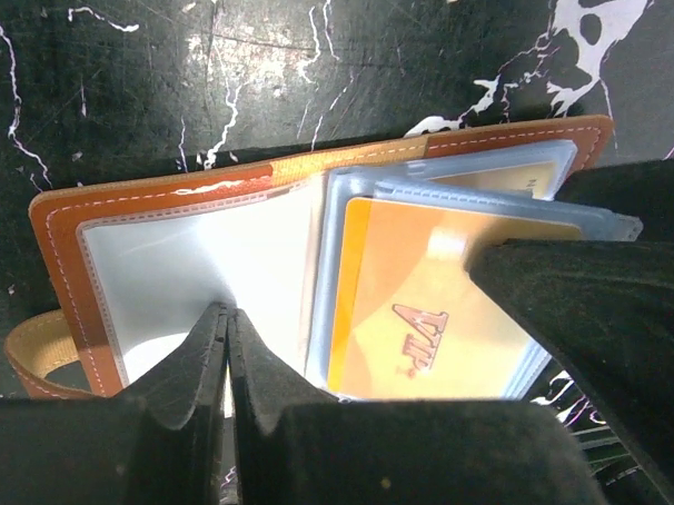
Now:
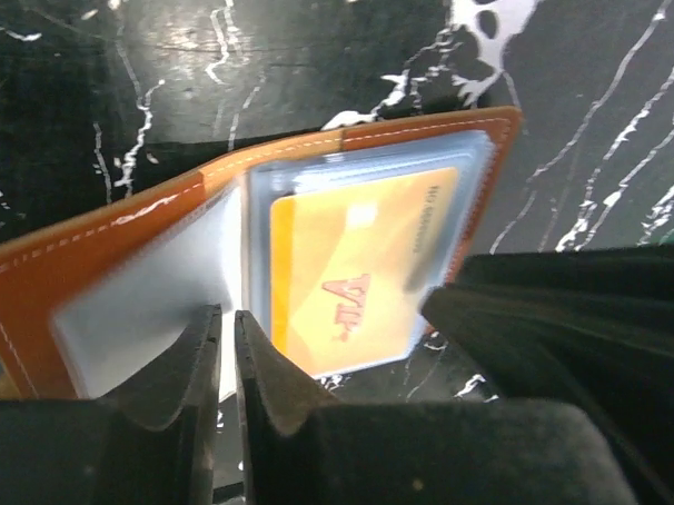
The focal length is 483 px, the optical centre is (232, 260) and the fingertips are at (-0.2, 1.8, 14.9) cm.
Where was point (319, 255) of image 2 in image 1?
[391, 270]
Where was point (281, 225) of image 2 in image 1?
[353, 230]
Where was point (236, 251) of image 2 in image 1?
[303, 256]
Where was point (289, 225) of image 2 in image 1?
[362, 230]
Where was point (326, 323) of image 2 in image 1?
[392, 351]
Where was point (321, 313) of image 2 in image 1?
[387, 338]
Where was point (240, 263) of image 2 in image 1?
[306, 267]
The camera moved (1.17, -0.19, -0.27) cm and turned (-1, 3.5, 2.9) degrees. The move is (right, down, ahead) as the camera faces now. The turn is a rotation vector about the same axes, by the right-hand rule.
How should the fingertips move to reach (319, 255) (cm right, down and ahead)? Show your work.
Match in image 1: (391, 270)
Lens distortion: small
Corrected for the turn = (391, 270) rotated by (1, -3.5, -2.9) degrees = (359, 254)
Shift in x = 359 - 319 = 40 px
Pixels from centre = 359 - 232 = 127 px
Depth = (focal length · move right - pixels from centre · move ahead) / shift = (483 · 1.17 - 127 · (-0.27)) / 40 = (565.11 - (-34.29)) / 40 = 599.4 / 40 = 15.0 cm
Right of the camera = (x - centre x) · depth / focal length = (319 - 232) · 15.0 / 483 = 2.7 cm
Down from the camera = (y - centre y) · depth / focal length = (255 - 260) · 15.0 / 483 = -0.2 cm
Offset = (right, down, depth) - fingertips = (2.7, -0.2, 15.0) - (-0.2, 1.8, 14.9) = (2.9, -2.0, 0.1) cm
Would closing now pinch that exact spot? no
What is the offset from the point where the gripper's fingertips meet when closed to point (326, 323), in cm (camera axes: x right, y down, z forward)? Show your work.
Match in image 1: (392, 351)
Lens distortion: small
Corrected for the turn = (392, 351) rotated by (1, -3.5, -2.9) degrees = (364, 333)
Shift in x = 364 - 326 = 38 px
Pixels from centre = 364 - 232 = 132 px
Depth = (focal length · move right - pixels from centre · move ahead) / shift = (483 · 1.17 - 132 · (-0.27)) / 38 = (565.11 - (-35.64)) / 38 = 600.75 / 38 = 15.8 cm
Right of the camera = (x - centre x) · depth / focal length = (326 - 232) · 15.8 / 483 = 3.1 cm
Down from the camera = (y - centre y) · depth / focal length = (323 - 260) · 15.8 / 483 = 2.1 cm
Offset = (right, down, depth) - fingertips = (3.1, 2.1, 15.8) - (-0.2, 1.8, 14.9) = (3.3, 0.3, 0.9) cm
Would closing now pinch that exact spot? maybe
